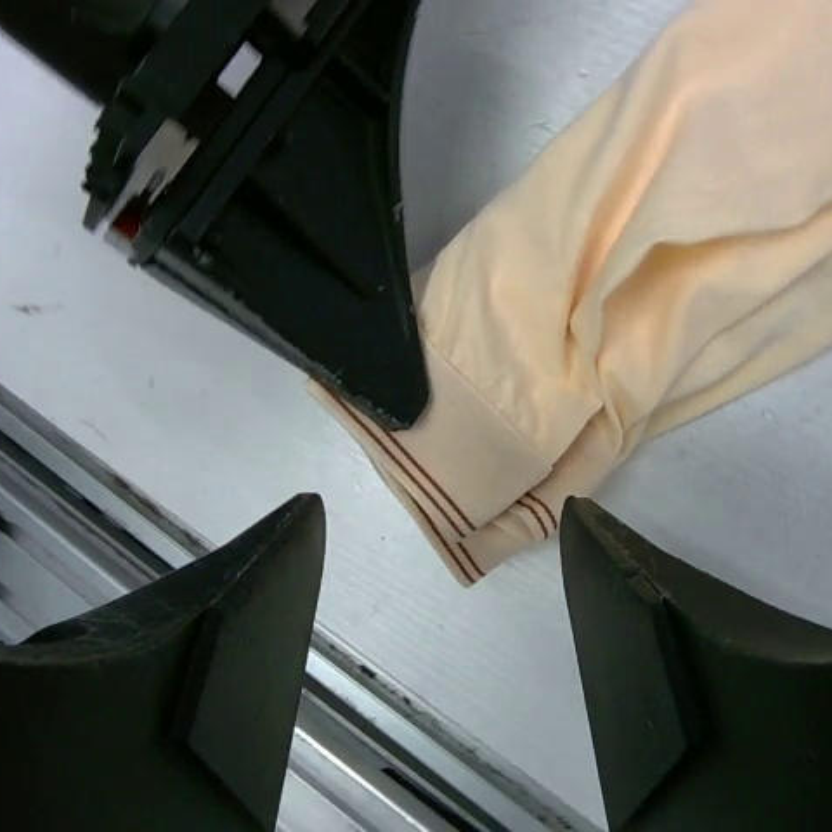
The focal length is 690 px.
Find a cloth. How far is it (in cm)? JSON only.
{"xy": [786, 172], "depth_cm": 18.8}
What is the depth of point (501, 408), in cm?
19.7
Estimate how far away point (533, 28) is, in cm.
21.5
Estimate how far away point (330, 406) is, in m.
0.205
